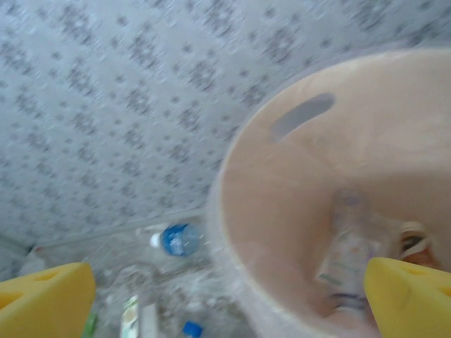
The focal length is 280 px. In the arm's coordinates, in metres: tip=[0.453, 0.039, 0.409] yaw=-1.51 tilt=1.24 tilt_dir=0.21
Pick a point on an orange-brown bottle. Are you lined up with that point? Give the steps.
Orange-brown bottle: pixel (416, 242)
Going straight down, the gripper lands at: (294, 334)
Error right in the image ~ 0.142 m
Error up in the image ~ 0.153 m
Image right, in the arm's axes = (cos(yaw), sin(yaw)) = (cos(-1.51), sin(-1.51)) = (0.061, -0.998)
Image up, in the arm's axes = (-sin(yaw), cos(yaw)) = (0.998, 0.061)
Move = error right * image right + error up * image up = 0.142 * (0.061, -0.998) + 0.153 * (0.998, 0.061) = (0.161, -0.132) m
Goal = tip + move = (0.453, 0.039) + (0.161, -0.132) = (0.614, -0.093) m
Length of the move = sqrt(0.161**2 + (-0.132)**2) = 0.208 m
Lined up (within 0.02 m)? 0.208 >= 0.02, so no
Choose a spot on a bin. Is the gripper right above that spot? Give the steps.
Bin: pixel (376, 137)
Going straight down, the gripper lands at: (294, 334)
Error right in the image ~ 0.121 m
Error up in the image ~ 0.223 m
Image right, in the arm's axes = (cos(yaw), sin(yaw)) = (cos(-1.51), sin(-1.51)) = (0.061, -0.998)
Image up, in the arm's axes = (-sin(yaw), cos(yaw)) = (0.998, 0.061)
Move = error right * image right + error up * image up = 0.121 * (0.061, -0.998) + 0.223 * (0.998, 0.061) = (0.230, -0.107) m
Goal = tip + move = (0.453, 0.039) + (0.230, -0.107) = (0.683, -0.068) m
Length of the move = sqrt(0.230**2 + (-0.107)**2) = 0.254 m
Lined up (within 0.02 m)? 0.254 >= 0.02, so no
